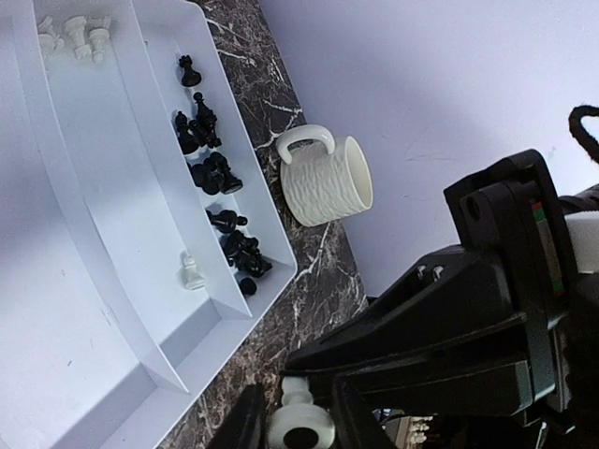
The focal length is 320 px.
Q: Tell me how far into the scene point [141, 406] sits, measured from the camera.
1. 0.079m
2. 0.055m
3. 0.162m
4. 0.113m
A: 3
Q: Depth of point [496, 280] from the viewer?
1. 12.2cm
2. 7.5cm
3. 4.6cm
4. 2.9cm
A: 2
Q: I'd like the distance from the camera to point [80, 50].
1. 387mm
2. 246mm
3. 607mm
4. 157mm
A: 4
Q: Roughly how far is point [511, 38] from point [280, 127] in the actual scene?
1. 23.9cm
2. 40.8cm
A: 2
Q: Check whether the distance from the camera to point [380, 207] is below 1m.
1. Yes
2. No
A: 1
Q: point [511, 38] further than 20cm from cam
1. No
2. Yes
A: 2
